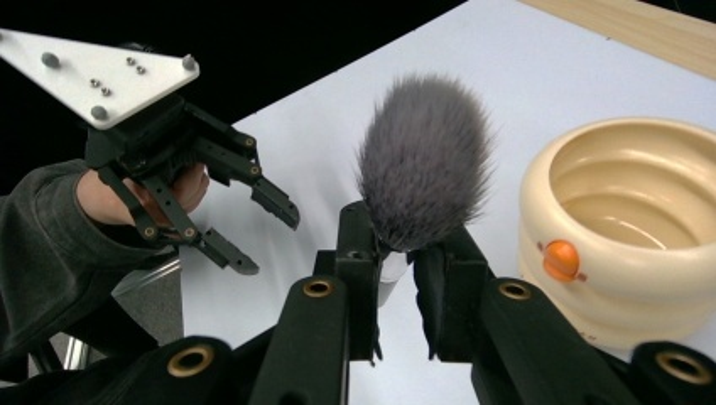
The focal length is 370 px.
Looking at this photo, what's the depth of the cream ribbed pot @ (x=623, y=220)?
=> I'd say 9.5 in.
From where the camera stands, is point (x=534, y=85) or point (x=95, y=196) closer?
=> Pretty sure it's point (x=95, y=196).
Let me know the depth of point (x=642, y=132).
=> Roughly 7.7 in.
Is point (x=645, y=83) farther from the camera than point (x=173, y=147)? Reply YES or NO.
=> YES.
Can you estimate how far the cream ribbed pot @ (x=623, y=220) is from point (x=95, y=196)?
=> About 15.0 in, straight-line.
Point (x=632, y=248) is how far from the camera?
=> Point (x=632, y=248) sits about 6.1 in away.
Point (x=76, y=97) is how far from the camera?
=> 7.7 in, roughly.
